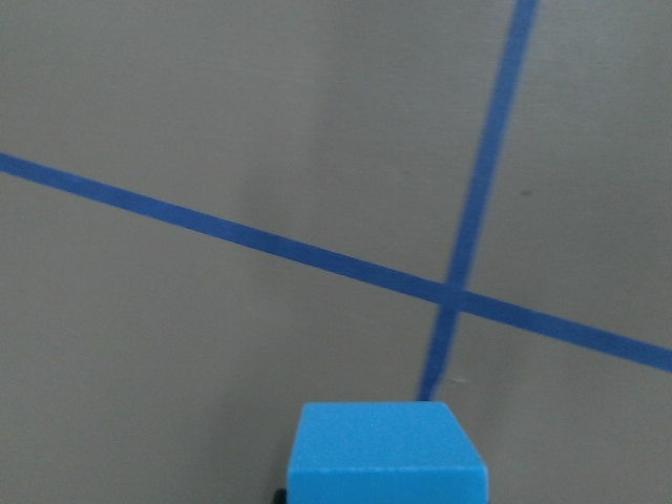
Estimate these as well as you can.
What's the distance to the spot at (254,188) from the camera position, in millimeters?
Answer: 244 mm
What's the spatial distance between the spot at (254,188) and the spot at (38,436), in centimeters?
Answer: 18.1 cm
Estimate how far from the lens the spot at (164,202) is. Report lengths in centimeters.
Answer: 25.1 cm
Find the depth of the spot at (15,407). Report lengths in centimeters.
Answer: 26.4 cm
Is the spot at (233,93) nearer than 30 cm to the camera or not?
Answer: yes
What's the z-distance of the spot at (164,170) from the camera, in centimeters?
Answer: 25.0 cm
